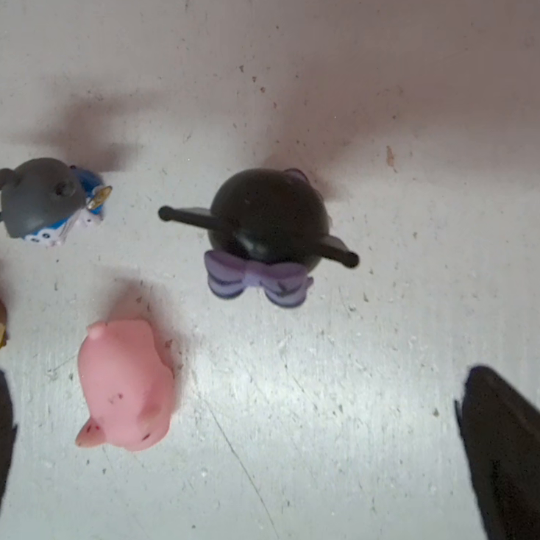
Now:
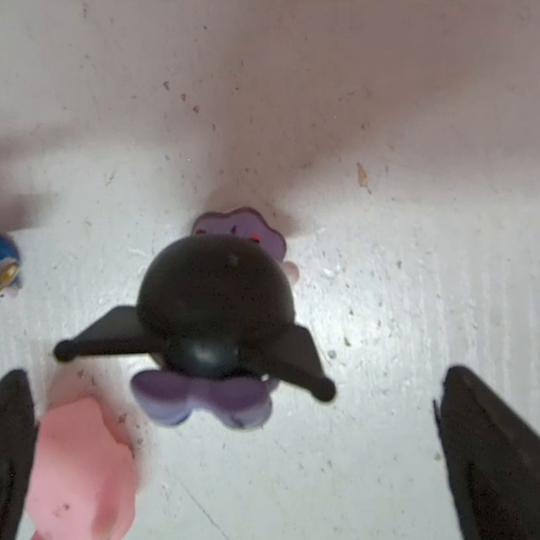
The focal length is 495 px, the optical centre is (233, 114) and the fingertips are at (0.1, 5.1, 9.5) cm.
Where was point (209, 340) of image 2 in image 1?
[266, 233]
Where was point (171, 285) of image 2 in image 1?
[240, 189]
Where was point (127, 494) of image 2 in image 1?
[167, 404]
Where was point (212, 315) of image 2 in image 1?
[270, 214]
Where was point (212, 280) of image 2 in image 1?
[272, 192]
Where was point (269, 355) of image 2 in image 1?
[312, 243]
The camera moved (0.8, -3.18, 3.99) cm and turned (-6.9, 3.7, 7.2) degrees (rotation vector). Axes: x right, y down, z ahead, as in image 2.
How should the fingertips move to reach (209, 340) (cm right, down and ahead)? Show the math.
Same point in image 1: (266, 233)
Lens distortion: small
Without the rotation = (266, 233) rotated by (6.9, -3.7, -7.2) degrees = (244, 168)
Shift in y = 168 - 340 = -172 px
Pixels from centre = 168 - 114 = 54 px
Depth = (focal length · move down - pixels from centre · move ahead) / shift = (495 · (-3.18) - 54 · 3.99) / (-172) = (-1574.1 - 215.46) / (-172) = -1789.56 / (-172) = 10.4 cm
Right of the camera ≈ -0.5 cm
Down from the camera ≈ 4.4 cm
From the fingertips = (right, down, depth) - fingertips = (-0.5, 4.4, 10.4) - (0.1, 5.1, 9.5) = (-0.6, -0.7, 0.9) cm
Between the fingers? maybe
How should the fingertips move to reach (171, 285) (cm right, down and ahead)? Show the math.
Same point in image 1: (240, 189)
Lens distortion: small
Without the rotation = (240, 189) rotated by (6.9, -3.7, -7.2) degrees = (214, 130)
Shift in y = 130 - 285 = -155 px
Pixels from centre = 130 - 114 = 16 px
Depth = (focal length · move down - pixels from centre · move ahead) / shift = (495 · (-3.18) - 16 · 3.99) / (-155) = (-1574.1 - 63.84) / (-155) = -1637.94 / (-155) = 10.6 cm
Right of the camera ≈ -1.3 cm
Down from the camera ≈ 3.4 cm
From the fingertips = (right, down, depth) - fingertips = (-1.3, 3.4, 10.6) - (0.1, 5.1, 9.5) = (-1.4, -1.7, 1.1) cm
Between the fingers? no
